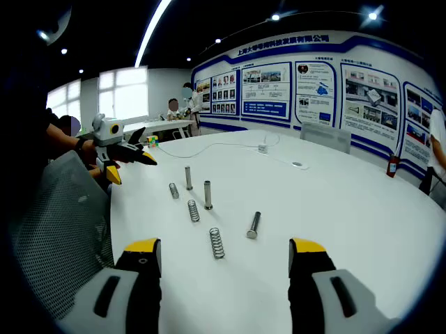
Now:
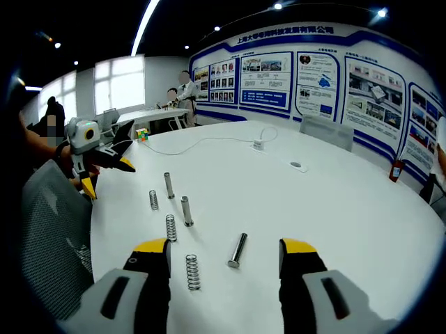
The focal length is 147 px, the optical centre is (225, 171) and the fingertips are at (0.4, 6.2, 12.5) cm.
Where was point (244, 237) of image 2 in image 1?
[258, 215]
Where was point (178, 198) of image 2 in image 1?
[197, 187]
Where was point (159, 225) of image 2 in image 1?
[181, 210]
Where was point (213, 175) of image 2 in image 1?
[225, 172]
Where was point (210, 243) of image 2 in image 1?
[228, 222]
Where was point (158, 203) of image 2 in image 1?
[178, 193]
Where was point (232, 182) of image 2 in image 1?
[242, 177]
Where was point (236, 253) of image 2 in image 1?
[253, 226]
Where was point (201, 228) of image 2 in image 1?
[220, 210]
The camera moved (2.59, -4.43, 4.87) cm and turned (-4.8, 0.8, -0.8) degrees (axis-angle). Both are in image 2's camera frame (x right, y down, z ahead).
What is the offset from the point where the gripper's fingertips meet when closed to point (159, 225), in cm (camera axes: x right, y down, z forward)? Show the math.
Match in image 1: (181, 210)
Lens distortion: too large to triangulate
Estimated depth ≈ 23.1 cm
Right of the camera ≈ -11.7 cm
Down from the camera ≈ 9.5 cm
From the fingertips = (right, down, depth) - fingertips = (-11.7, 9.5, 23.1) - (0.4, 6.2, 12.5) = (-12.1, 3.3, 10.6) cm
Would the fingertips close on that exact spot? no
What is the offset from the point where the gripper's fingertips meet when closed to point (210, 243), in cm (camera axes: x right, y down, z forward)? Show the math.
Match in image 1: (228, 222)
Lens distortion: too large to triangulate
Estimated depth ≈ 20.8 cm
Right of the camera ≈ -2.4 cm
Down from the camera ≈ 11.1 cm
From the fingertips = (right, down, depth) - fingertips = (-2.4, 11.1, 20.8) - (0.4, 6.2, 12.5) = (-2.8, 4.9, 8.3) cm
Would the fingertips close on that exact spot? no
